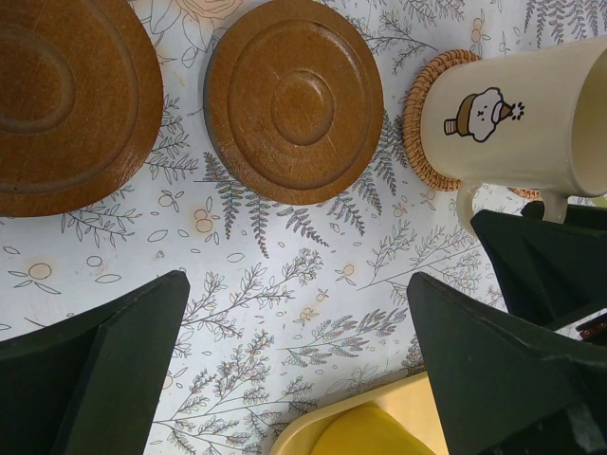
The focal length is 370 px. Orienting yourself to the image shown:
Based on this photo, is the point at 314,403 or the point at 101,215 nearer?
the point at 101,215

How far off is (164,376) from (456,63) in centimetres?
26.0

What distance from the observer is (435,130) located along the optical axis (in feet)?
0.79

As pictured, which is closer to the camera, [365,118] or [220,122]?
[220,122]

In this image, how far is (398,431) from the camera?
26.1 centimetres

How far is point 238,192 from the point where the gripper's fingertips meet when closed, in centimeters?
7.8

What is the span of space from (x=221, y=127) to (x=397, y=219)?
0.473 ft

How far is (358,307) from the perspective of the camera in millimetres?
268

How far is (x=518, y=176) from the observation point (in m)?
0.21

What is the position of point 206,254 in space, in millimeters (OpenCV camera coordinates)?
(-55, 12, 206)

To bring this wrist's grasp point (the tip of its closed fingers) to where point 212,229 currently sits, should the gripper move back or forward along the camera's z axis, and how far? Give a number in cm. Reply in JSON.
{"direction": "forward", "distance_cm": 5.5}

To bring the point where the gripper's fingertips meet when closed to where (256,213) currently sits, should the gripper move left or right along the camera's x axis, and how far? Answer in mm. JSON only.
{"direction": "left", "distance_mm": 25}

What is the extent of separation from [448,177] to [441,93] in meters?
0.07

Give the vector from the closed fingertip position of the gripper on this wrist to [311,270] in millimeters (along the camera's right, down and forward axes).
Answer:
(7, 6, 92)

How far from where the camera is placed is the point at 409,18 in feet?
0.78

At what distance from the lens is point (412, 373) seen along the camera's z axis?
12.36 inches

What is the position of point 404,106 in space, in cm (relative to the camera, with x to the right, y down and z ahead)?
(6.7, -8.6, 24.9)

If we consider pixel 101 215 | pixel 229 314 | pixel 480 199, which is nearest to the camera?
pixel 101 215

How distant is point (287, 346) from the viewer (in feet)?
0.81

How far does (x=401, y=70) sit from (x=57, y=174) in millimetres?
207

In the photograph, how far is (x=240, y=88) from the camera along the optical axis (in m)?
0.18

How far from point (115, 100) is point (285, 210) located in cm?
10.5

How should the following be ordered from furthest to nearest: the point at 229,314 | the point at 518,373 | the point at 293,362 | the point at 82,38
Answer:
the point at 293,362, the point at 229,314, the point at 82,38, the point at 518,373

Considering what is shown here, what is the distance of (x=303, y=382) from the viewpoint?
0.26m

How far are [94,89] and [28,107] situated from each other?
1.02 inches

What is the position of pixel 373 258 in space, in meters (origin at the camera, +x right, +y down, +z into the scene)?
(0.048, 0.018, 0.265)

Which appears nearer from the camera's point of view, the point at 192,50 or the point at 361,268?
the point at 192,50
